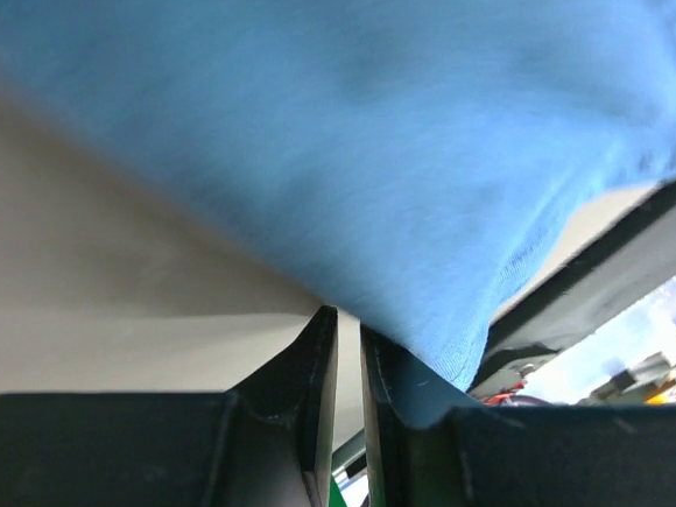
Input: whether the surface at x=298, y=108 is farther from the viewer than the surface at x=37, y=352
Answer yes or no.
Output: No
Input: whether the surface at x=229, y=153 is farther from the viewer than the surface at x=498, y=364
Answer yes or no.
Output: No
Input: whether the surface at x=40, y=372 is farther from the viewer than the surface at x=493, y=276
Answer yes or no.
Output: No
Input: Camera-to-surface at x=423, y=291 range in inches? Answer in a sentence.
Output: The camera is separated from the surface at x=423, y=291 by 5.5 inches.
Input: What is the true 3D distance from the surface at x=229, y=153 to the surface at x=298, y=108 in inches? Answer in a sentence.
Output: The straight-line distance between the surface at x=229, y=153 and the surface at x=298, y=108 is 0.6 inches.
